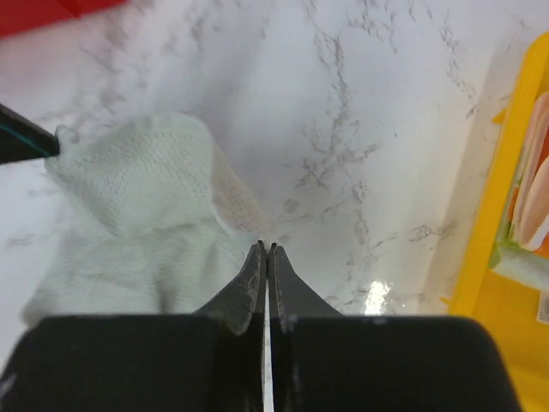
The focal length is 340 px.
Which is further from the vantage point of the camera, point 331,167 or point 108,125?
point 108,125

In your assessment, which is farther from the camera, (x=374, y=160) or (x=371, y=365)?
(x=374, y=160)

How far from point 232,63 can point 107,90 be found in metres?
0.145

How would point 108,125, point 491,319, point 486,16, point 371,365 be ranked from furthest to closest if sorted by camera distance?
point 108,125 → point 486,16 → point 491,319 → point 371,365

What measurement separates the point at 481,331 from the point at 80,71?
0.449m

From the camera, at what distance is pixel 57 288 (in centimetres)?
34.9

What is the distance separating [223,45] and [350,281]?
0.855 feet

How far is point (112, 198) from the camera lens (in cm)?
23.1

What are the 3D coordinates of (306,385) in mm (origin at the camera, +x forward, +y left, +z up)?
(31, -3, -17)

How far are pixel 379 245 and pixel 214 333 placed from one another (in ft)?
0.888

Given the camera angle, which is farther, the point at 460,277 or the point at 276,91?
the point at 276,91

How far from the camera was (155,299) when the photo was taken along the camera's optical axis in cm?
31.3

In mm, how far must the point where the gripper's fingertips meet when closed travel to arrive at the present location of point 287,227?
158

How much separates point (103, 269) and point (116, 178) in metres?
0.153

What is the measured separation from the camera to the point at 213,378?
1.39 inches

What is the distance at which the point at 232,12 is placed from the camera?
0.341 m

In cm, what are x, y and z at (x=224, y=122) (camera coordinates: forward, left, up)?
(33.0, 4.8, 8.3)

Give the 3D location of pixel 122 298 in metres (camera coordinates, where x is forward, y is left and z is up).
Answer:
(0.326, 0.147, -0.089)

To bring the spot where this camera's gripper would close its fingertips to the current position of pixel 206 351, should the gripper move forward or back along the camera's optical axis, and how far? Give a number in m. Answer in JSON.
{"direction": "back", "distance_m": 0.116}

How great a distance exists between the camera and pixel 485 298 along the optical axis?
263mm

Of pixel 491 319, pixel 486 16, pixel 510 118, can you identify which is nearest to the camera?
pixel 510 118

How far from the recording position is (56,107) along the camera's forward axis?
0.378 metres

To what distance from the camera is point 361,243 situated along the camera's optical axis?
29.1 cm

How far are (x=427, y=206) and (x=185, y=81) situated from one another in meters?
0.263

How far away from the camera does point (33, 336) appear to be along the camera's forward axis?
0.034m

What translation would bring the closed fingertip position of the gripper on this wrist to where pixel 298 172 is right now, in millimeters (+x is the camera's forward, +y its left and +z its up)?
(160, -26, 52)

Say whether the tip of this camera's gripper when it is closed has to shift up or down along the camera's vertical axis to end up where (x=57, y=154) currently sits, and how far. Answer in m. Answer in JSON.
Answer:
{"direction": "up", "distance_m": 0.054}
